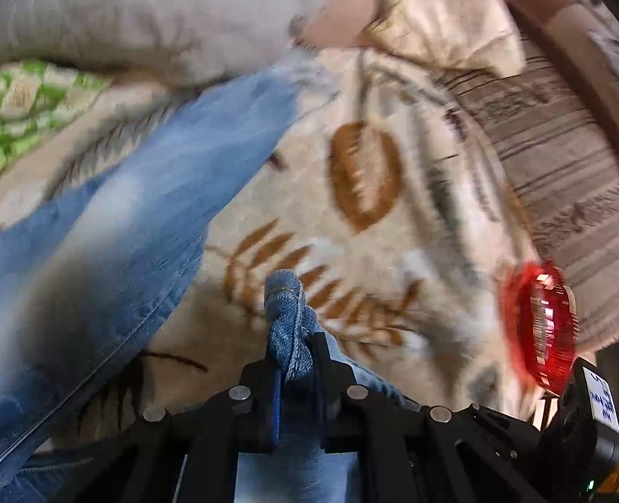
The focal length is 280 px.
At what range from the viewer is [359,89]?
33.5cm

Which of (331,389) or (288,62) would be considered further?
(288,62)

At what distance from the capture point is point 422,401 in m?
0.198

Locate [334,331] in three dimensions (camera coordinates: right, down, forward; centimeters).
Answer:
(1.8, 5.7, 19.2)

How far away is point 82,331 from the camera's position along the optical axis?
9.7cm

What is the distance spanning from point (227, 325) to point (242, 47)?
9.75 inches

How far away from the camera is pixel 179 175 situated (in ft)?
0.442

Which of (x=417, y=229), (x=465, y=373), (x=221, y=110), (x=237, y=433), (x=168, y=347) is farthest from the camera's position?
(x=417, y=229)

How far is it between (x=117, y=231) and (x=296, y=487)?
156mm

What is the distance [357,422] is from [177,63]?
0.970ft

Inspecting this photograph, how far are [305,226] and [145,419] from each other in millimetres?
185

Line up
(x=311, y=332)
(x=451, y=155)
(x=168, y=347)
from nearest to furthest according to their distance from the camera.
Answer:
(x=311, y=332), (x=168, y=347), (x=451, y=155)

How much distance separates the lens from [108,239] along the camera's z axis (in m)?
0.107

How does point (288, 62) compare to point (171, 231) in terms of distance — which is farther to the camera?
point (288, 62)

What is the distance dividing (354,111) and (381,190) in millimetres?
117

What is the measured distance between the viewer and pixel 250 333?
0.174 m

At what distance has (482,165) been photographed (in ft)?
1.284

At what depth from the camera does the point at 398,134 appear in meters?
0.320

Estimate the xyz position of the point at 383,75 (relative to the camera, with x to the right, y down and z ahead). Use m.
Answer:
(0.130, -0.301, 0.386)

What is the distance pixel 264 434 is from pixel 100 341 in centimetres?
10.8

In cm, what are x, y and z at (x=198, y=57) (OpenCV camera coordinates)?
(-9.9, -18.3, 19.3)

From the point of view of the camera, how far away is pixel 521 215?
33.7 cm

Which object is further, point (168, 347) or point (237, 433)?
point (168, 347)
